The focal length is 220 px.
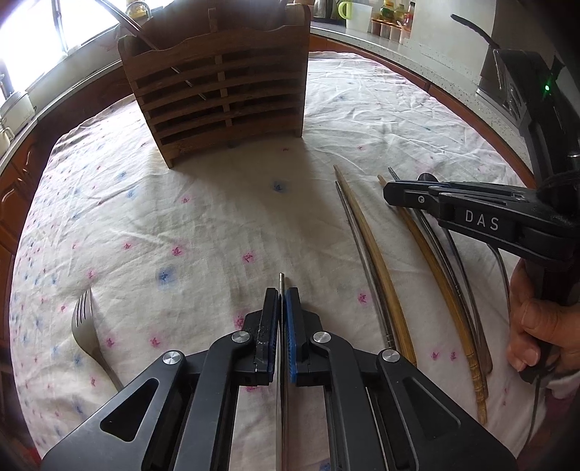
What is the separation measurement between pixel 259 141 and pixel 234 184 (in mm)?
62

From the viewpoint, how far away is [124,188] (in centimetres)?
18.0

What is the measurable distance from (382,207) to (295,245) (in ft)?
0.26

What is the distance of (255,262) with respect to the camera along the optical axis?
0.14 meters

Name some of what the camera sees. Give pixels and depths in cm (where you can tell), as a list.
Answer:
- thin metal chopstick (281, 286)
- slatted wooden utensil holder (221, 98): 15.5 cm
- white tablecloth (203, 225): 15.6 cm
- metal fork (85, 326)

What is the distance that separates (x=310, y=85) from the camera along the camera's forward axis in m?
0.29

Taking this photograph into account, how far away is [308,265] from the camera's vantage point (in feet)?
0.46

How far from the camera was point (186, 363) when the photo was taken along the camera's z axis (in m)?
0.06

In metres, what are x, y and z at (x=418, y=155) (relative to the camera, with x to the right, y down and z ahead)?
(0.156, -0.092, 0.203)

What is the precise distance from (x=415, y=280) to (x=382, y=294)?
0.03m

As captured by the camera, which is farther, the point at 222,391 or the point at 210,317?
the point at 210,317

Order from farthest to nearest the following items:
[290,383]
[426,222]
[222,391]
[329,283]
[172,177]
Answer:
[172,177], [426,222], [329,283], [290,383], [222,391]

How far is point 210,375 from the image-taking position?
0.178 feet

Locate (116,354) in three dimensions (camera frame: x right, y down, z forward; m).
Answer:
(-0.108, 0.078, 0.105)

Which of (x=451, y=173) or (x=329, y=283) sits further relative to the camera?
(x=451, y=173)

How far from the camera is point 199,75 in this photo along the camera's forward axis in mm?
130

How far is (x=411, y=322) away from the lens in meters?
0.12

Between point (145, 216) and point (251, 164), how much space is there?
101 millimetres
